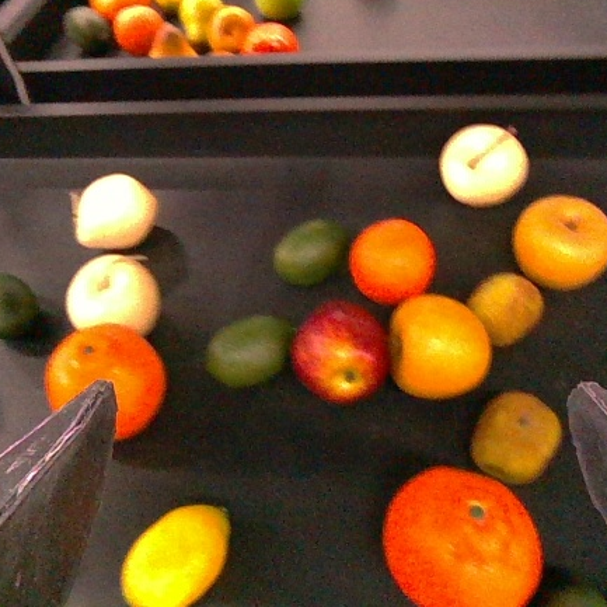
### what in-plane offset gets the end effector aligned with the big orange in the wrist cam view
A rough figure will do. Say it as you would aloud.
ninety-three millimetres to the right / two hundred thirty-three millimetres down

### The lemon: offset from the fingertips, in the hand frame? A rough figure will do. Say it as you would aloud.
eighty-seven millimetres to the left / two hundred eighty-one millimetres down / one hundred fifty-five millimetres forward

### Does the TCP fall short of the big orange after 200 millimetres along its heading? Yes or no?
no

